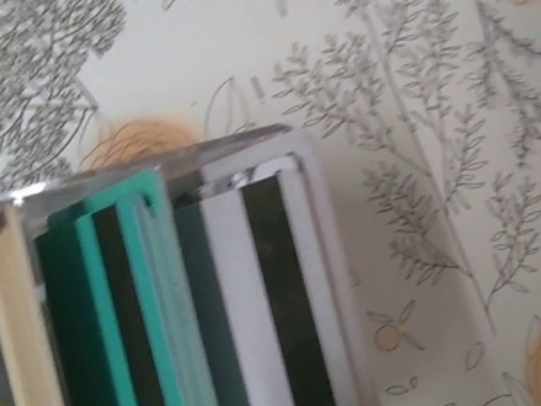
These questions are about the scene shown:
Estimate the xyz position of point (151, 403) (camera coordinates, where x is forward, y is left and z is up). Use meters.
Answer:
(0.138, 0.028, -0.048)

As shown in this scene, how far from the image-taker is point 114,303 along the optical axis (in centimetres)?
14.4

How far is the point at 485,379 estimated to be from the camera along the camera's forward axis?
0.649 ft

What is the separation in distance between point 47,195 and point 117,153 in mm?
48

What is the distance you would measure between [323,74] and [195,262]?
93 mm

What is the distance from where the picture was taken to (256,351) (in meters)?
0.139

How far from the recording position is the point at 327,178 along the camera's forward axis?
20.2 cm

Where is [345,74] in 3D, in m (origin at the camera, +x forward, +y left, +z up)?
(0.207, -0.027, 0.046)

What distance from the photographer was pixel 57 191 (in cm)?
15.1

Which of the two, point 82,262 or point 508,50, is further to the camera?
point 508,50

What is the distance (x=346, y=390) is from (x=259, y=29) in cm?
13.3

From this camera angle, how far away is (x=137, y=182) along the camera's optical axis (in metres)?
0.139

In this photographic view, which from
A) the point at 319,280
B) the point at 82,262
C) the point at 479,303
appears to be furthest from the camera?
the point at 479,303

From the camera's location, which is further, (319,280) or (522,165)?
(522,165)

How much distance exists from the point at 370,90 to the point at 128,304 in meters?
0.117

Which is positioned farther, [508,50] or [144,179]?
[508,50]

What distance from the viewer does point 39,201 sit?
15.2cm

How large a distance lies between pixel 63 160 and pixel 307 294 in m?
0.106

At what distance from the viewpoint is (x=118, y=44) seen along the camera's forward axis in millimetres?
201

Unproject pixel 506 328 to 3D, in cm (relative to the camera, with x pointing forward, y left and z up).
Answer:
(20.1, -8.8, -4.7)

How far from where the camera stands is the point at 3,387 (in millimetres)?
145

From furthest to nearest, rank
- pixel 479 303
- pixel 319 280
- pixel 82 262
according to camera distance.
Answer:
pixel 479 303 → pixel 82 262 → pixel 319 280

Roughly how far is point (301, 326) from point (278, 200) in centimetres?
3.0
